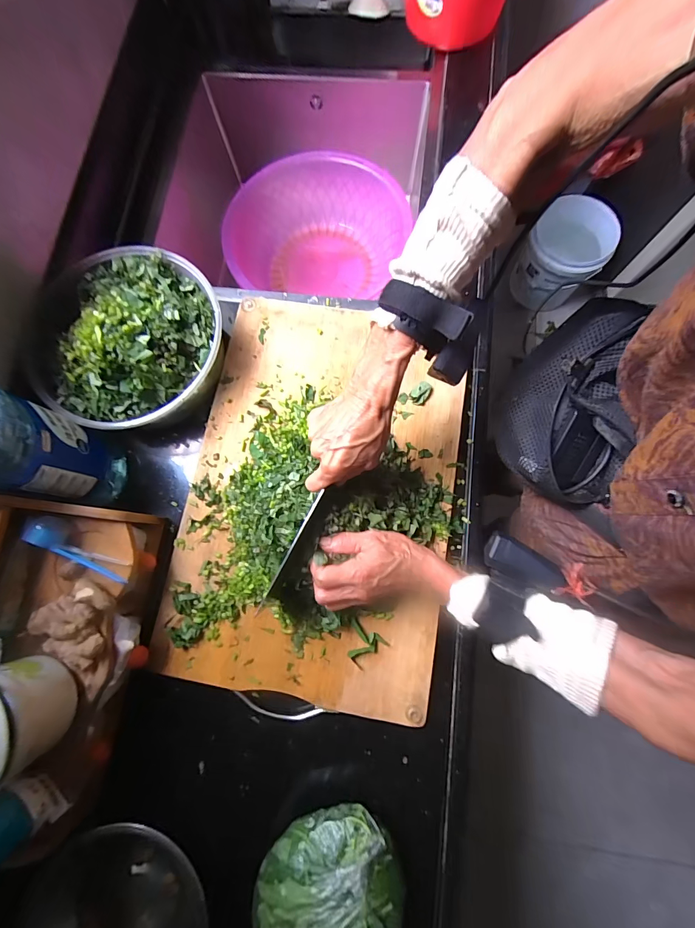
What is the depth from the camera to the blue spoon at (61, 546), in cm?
37.7
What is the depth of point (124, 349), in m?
0.408
